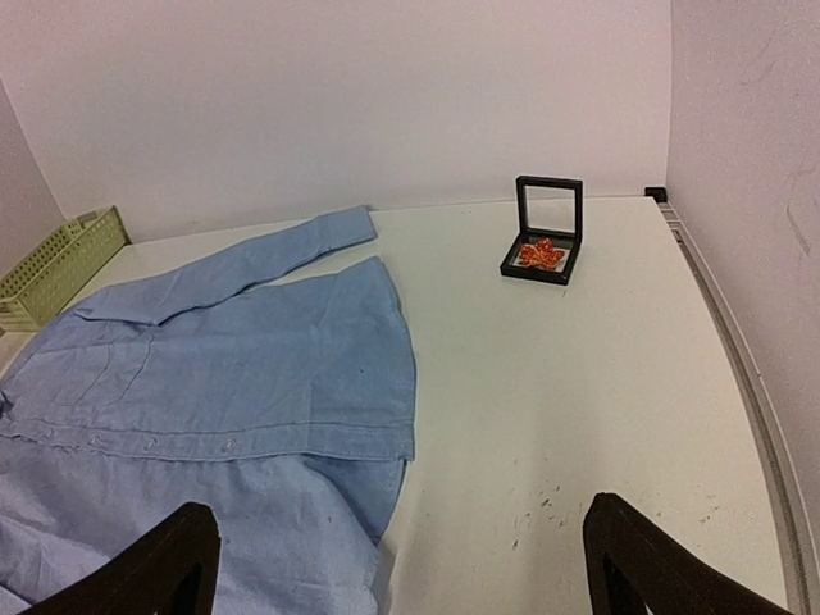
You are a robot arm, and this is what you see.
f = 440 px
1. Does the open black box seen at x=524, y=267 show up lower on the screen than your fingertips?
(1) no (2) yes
1
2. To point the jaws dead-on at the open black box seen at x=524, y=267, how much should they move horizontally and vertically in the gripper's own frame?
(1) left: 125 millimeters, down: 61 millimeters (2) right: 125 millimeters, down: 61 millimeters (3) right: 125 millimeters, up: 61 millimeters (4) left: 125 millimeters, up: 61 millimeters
2
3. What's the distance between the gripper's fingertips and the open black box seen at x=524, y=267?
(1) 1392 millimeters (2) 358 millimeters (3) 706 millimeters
2
